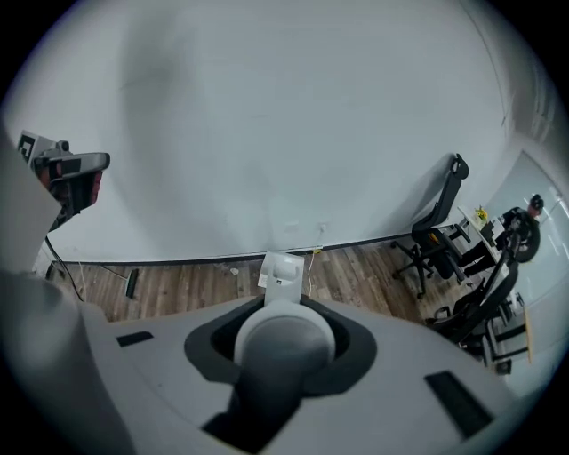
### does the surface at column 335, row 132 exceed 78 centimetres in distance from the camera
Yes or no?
no

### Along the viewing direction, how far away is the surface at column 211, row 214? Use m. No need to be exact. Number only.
0.65

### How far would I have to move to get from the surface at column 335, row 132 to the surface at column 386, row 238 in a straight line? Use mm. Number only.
1311

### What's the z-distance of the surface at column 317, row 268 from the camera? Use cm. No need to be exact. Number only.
106

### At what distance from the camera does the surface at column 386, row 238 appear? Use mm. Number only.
1256

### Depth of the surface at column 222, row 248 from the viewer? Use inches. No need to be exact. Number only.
35

